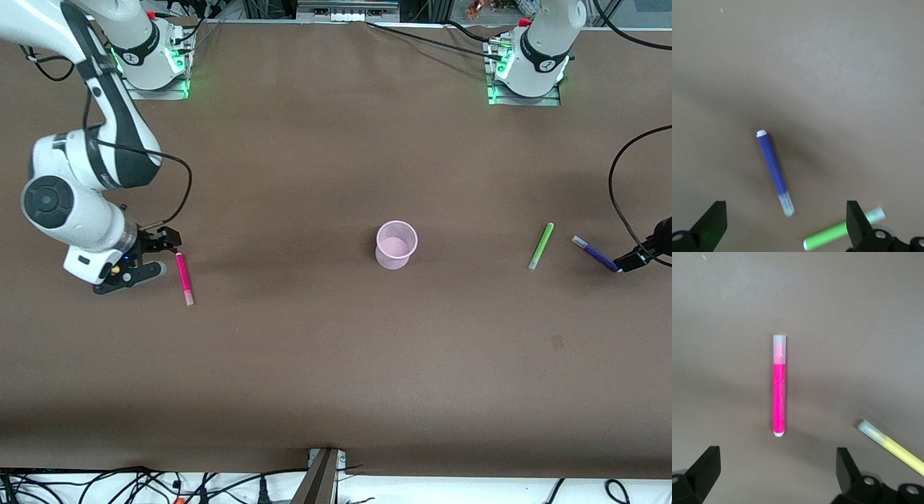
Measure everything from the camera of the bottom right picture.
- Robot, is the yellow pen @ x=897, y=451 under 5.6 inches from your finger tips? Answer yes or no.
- no
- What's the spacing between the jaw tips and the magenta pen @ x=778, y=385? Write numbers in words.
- four inches
